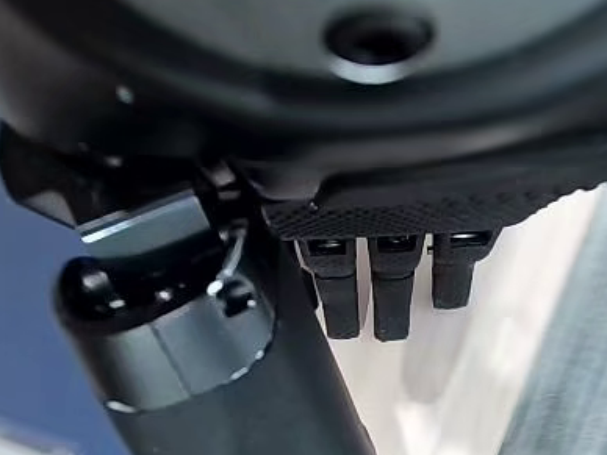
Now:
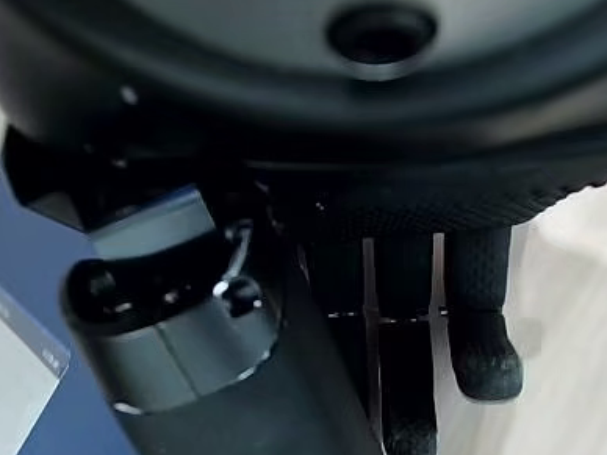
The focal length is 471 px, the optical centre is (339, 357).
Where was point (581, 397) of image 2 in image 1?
out of view
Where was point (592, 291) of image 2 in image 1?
hidden
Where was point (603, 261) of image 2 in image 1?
hidden
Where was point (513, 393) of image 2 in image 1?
out of view
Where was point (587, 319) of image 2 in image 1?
hidden
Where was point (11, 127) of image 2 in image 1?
on the gripper
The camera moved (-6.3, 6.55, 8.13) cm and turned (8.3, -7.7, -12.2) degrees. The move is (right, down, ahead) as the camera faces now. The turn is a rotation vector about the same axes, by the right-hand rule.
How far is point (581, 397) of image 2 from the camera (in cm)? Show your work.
Match in image 1: out of view, so can't triangulate
Depth ≈ 12.9 cm
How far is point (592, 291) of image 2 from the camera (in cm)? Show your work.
Match in image 1: hidden, so can't triangulate
Depth ≈ 13.3 cm
